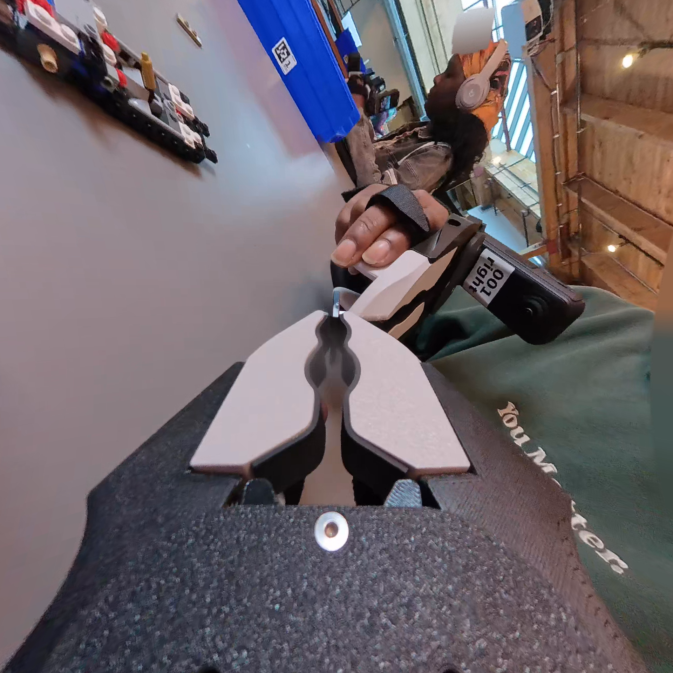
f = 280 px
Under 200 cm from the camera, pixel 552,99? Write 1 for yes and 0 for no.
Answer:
0
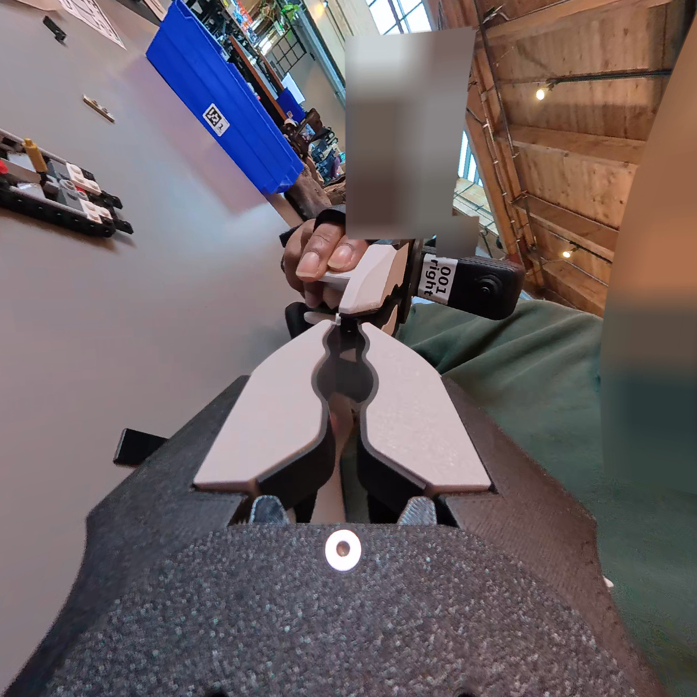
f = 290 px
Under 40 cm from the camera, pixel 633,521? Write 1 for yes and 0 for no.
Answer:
1
